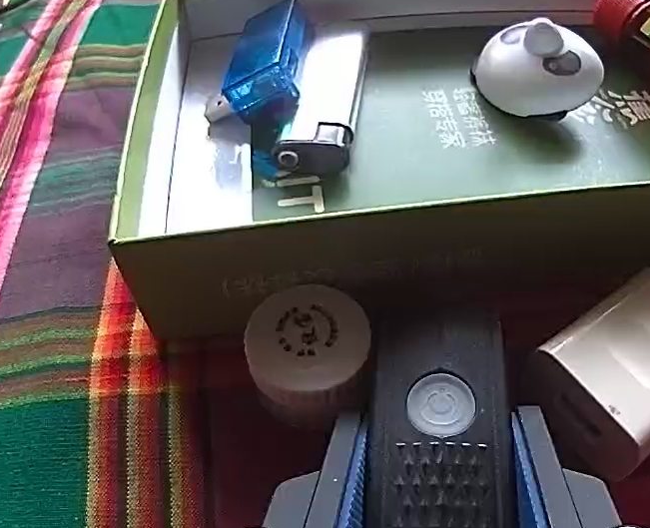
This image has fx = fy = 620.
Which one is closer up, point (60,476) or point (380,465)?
point (380,465)
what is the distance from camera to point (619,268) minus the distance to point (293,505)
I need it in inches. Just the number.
2.1
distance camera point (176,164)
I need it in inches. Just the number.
7.5
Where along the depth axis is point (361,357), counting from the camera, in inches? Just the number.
4.8
